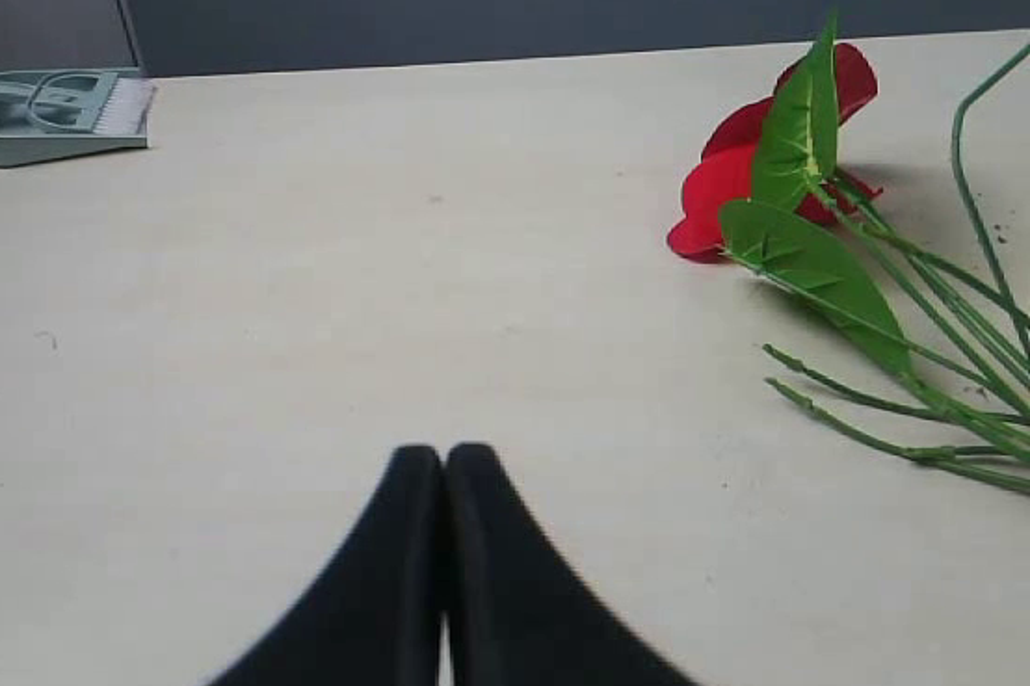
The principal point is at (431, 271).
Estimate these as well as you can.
1. How is the green leaf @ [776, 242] positioned relative to the camera? Give its x, y, z in cm, where the axes are x right, y down, z forward.
(14.4, -1.2, 38.4)
2. Give the red flower's coordinates in the camera frame, in cm, with axes x right, y down, z forward.
(13.8, -4.3, 44.0)
